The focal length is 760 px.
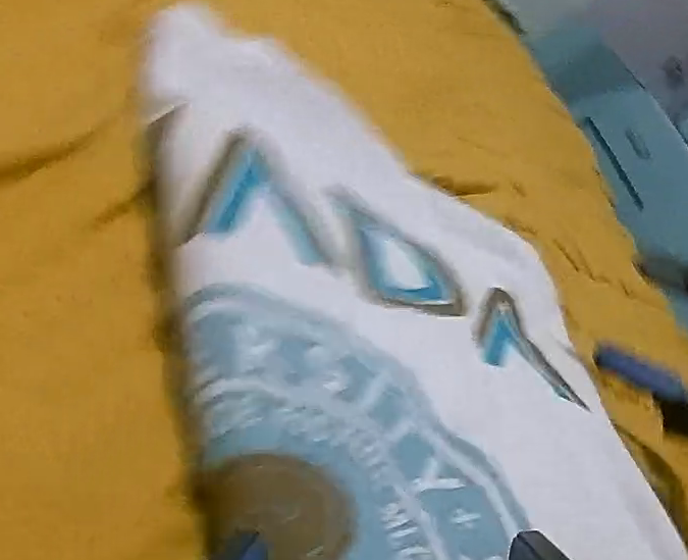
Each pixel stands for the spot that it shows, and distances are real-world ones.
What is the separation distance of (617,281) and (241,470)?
617 millimetres

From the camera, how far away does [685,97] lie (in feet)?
7.012

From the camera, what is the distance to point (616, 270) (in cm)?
76.7

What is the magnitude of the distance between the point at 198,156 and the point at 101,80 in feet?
0.199

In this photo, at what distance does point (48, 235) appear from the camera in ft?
0.804

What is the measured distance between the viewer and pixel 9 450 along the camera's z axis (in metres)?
0.189

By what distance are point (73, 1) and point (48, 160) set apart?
0.422ft

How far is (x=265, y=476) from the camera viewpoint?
21.7 cm

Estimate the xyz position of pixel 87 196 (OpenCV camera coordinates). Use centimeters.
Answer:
(-9.5, -3.2, 27.1)

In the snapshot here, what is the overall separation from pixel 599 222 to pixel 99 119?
0.666m

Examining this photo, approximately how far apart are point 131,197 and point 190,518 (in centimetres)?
13.4

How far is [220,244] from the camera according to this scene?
0.281 metres

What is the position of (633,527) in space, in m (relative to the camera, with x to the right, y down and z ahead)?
(0.134, 0.113, 0.319)

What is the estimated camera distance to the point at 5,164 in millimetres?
242

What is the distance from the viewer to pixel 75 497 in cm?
19.4

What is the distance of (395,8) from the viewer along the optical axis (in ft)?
2.579

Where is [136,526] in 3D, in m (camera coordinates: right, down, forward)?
(-0.060, 0.068, 0.201)

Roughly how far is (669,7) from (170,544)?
209.3cm
